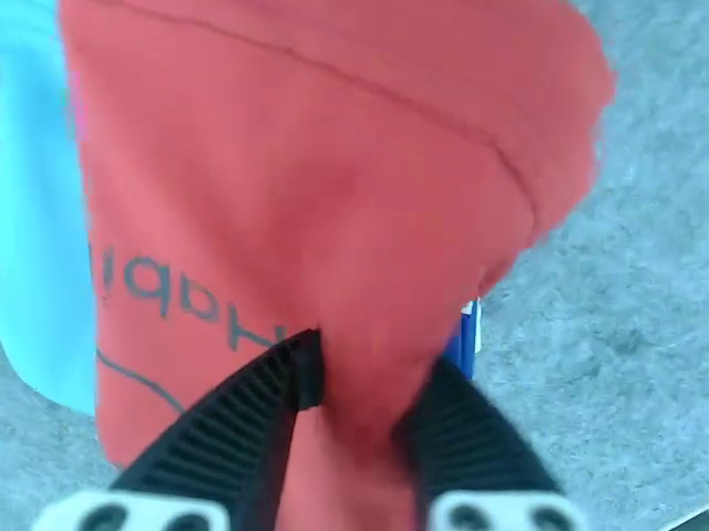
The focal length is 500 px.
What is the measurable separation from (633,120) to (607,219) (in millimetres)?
39

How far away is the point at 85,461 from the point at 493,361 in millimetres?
193

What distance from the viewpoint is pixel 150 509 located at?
0.072 m

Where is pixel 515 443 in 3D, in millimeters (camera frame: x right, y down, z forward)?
(27, 32, 91)

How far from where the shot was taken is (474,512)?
0.074 meters

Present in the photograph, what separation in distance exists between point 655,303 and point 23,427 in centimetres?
28.4

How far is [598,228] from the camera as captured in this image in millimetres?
204

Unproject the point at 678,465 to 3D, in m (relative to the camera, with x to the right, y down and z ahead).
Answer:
(0.149, 0.095, 0.237)

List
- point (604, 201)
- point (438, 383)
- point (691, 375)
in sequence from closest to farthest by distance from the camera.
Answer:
point (438, 383)
point (604, 201)
point (691, 375)

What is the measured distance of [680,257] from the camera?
20.8cm

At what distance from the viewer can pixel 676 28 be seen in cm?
18.3

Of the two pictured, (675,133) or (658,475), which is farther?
(658,475)

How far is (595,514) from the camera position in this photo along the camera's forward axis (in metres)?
0.245

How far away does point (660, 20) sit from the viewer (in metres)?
0.182

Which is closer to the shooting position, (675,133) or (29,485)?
(675,133)

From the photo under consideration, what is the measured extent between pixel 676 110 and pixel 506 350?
11.6 cm

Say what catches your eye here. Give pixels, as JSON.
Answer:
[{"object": "teal shirt", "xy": [28, 221]}]

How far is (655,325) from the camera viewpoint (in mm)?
216
